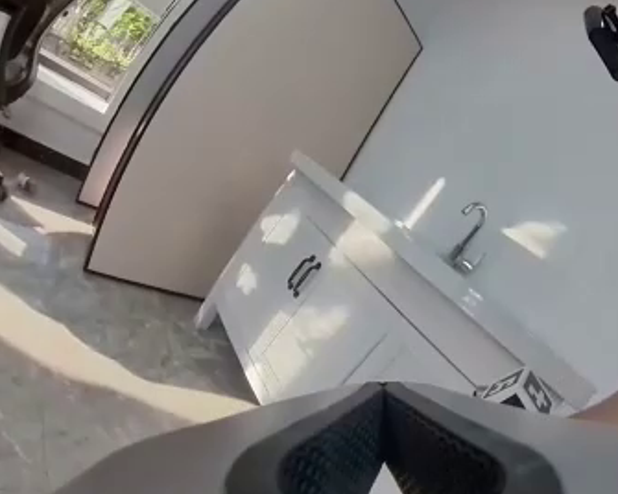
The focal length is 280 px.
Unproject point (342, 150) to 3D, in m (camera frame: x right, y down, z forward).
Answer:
(0.162, -0.515, 1.432)

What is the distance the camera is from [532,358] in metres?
0.347

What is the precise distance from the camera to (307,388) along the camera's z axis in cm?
70.5

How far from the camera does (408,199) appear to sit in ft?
3.942

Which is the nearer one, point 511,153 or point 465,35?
point 511,153

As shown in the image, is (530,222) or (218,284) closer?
(530,222)

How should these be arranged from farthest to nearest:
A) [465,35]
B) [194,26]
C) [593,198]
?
[465,35], [194,26], [593,198]

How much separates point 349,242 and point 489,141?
2.783ft

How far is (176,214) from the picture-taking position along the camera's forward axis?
1113 millimetres

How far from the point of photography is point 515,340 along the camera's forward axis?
0.376m

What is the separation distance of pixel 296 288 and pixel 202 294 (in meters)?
0.673

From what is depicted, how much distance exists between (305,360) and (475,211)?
0.836 m

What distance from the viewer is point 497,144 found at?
97.2cm

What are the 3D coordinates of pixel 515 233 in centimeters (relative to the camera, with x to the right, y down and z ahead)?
(74.6, -5.4, 83.7)

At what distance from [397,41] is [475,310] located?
5.117ft

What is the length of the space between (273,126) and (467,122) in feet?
2.917

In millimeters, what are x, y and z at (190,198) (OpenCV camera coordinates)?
(-476, -193, 1121)

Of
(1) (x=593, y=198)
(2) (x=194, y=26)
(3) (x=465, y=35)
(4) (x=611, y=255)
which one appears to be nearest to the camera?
(4) (x=611, y=255)

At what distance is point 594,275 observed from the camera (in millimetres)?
604

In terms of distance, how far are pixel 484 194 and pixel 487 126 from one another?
0.357 meters

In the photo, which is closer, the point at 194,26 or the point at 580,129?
the point at 580,129

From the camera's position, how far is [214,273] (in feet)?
4.290

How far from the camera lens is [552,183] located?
0.775 metres
